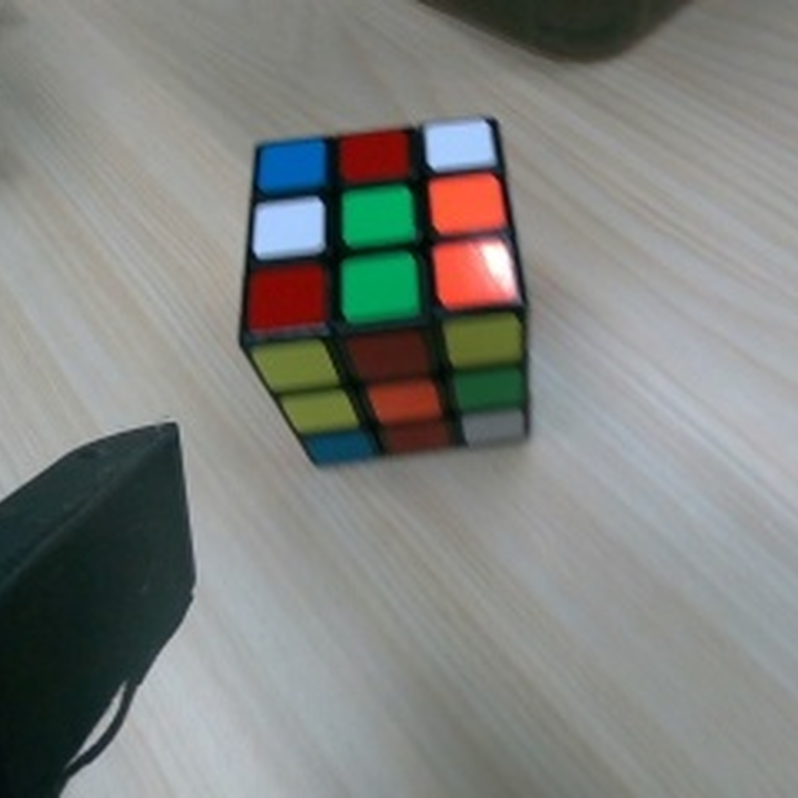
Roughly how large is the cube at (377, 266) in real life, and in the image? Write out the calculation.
Physical size ~ 7.6 cm
Opposite edges: (361, 130), (400, 453)
Size in pixels = sqrt((400 - 361)**2 + (453 - 130)**2) = 325 px
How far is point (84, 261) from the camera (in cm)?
22.5
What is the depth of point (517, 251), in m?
0.143
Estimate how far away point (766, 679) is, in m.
0.153
